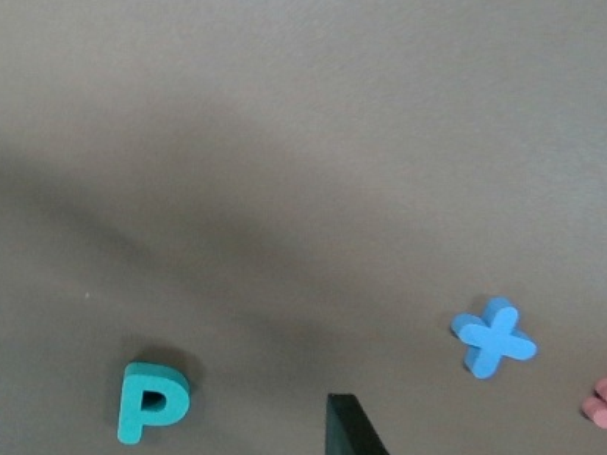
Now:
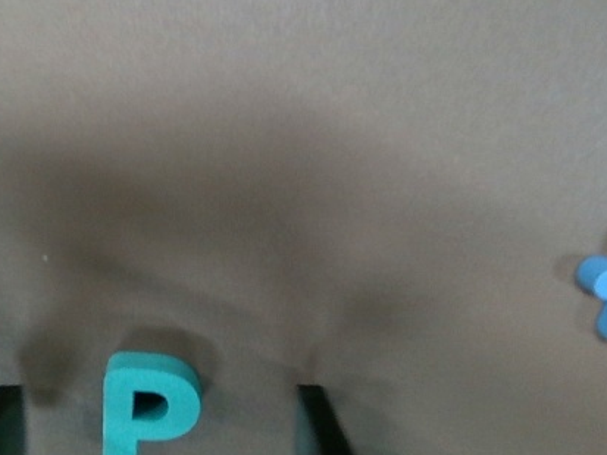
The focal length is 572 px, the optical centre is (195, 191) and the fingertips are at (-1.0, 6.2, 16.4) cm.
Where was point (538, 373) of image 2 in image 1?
[424, 390]
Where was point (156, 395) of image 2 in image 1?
[159, 394]
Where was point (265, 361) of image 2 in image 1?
[236, 374]
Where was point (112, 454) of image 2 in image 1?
[124, 434]
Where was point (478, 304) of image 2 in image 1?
[386, 338]
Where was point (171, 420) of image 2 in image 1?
[167, 412]
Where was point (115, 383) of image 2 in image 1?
[130, 385]
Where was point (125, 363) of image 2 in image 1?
[138, 371]
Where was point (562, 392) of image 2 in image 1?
[439, 404]
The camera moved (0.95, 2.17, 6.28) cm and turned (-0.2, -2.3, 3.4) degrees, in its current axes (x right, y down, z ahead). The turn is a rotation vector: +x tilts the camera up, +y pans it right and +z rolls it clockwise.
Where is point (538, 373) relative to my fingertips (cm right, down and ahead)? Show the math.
Match in image 1: (424, 390)
Lens distortion: small
Without the rotation = (424, 390) rotated by (0.2, 2.3, -3.4) degrees = (462, 376)
Disparity in x = 462 - 538 = -76 px
Pixels from centre = 462 - 195 = 267 px
Depth = (focal length * move right - pixels from centre * move ahead) / disparity = (572 * 0.95 - 267 * 6.28) / (-76) = (543.4 - 1676.76) / (-76) = -1133.36 / (-76) = 14.9 cm
Right of the camera = (x - centre x) * depth / focal length = (538 - 195) * 14.9 / 572 = 8.9 cm
Down from the camera = (y - centre y) * depth / focal length = (373 - 191) * 14.9 / 572 = 4.7 cm
Offset = (right, down, depth) - fingertips = (8.9, 4.7, 14.9) - (-1.0, 6.2, 16.4) = (9.9, -1.5, -1.5) cm
Is that point where the fingertips would close? no
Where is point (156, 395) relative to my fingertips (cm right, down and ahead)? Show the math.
Match in image 1: (159, 394)
Lens distortion: small
Without the rotation = (159, 394) rotated by (0.2, 2.3, -3.4) degrees = (194, 393)
Disparity in x = 194 - 156 = 38 px
Pixels from centre = 194 - 195 = -1 px
Depth = (focal length * move right - pixels from centre * move ahead) / disparity = (572 * 0.95 - (-1) * 6.28) / 38 = (543.4 - (-6.28)) / 38 = 549.68 / 38 = 14.5 cm
Right of the camera = (x - centre x) * depth / focal length = (156 - 195) * 14.5 / 572 = -1.0 cm
Down from the camera = (y - centre y) * depth / focal length = (395 - 191) * 14.5 / 572 = 5.2 cm
Offset = (right, down, depth) - fingertips = (-1.0, 5.2, 14.5) - (-1.0, 6.2, 16.4) = (0.0, -1.0, -1.9) cm
Is that point where the fingertips would close? maybe
